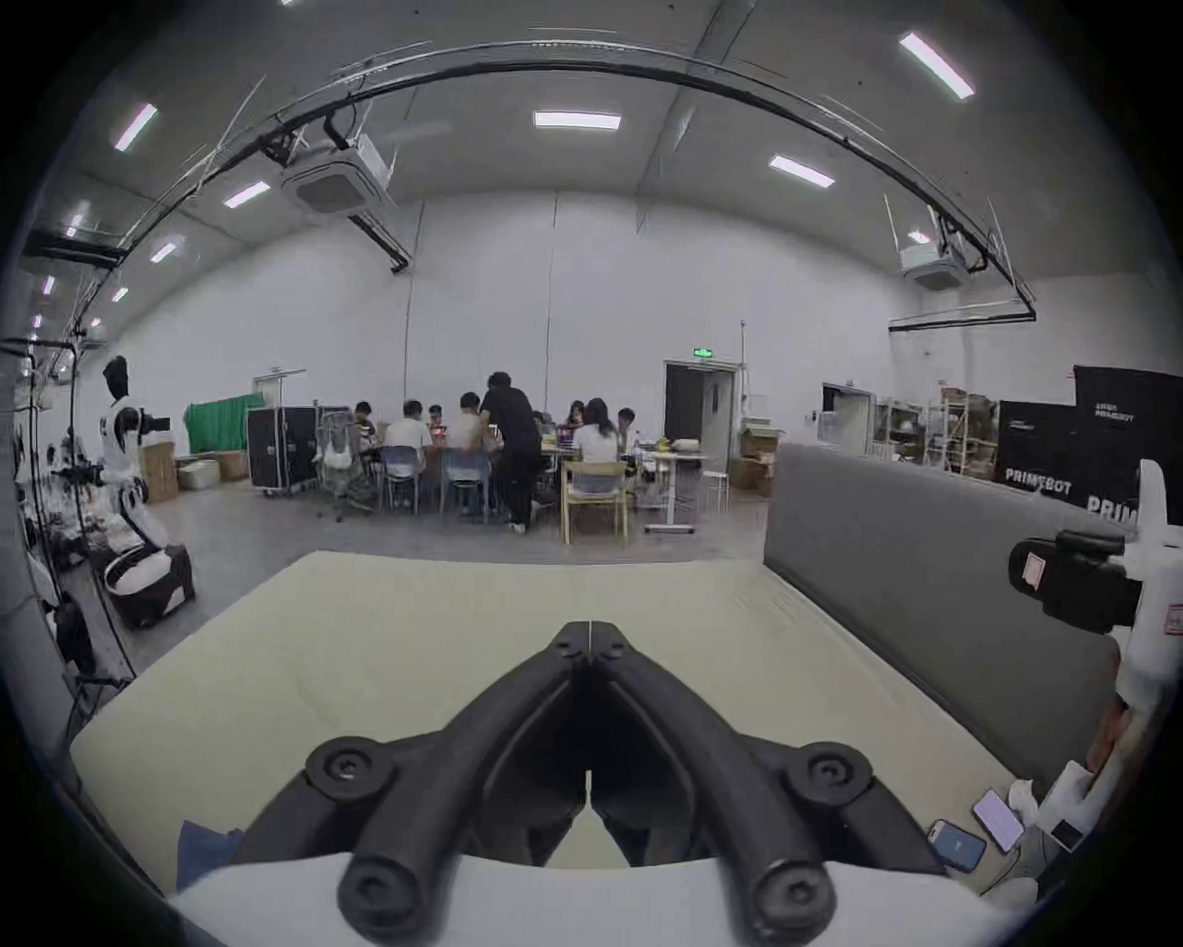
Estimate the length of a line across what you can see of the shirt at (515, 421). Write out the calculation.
True size ≈ 67.0 cm
Endpoints: (494, 388), (535, 453)
Size in pixels = sqrt((535 - 494)^2 + (453 - 388)^2) = 77 px
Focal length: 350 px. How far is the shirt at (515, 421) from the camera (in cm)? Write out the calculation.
Depth = focal length * true size / size in pixels = 350 * 67.0 / 77 = 304.5 cm
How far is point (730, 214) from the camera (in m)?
5.502
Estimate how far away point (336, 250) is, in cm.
478.5
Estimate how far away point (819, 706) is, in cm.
54.9
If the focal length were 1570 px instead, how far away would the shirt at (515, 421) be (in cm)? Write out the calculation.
Depth = focal length * true size / size in pixels = 1570 * 67.0 / 77 = 1366.1 cm
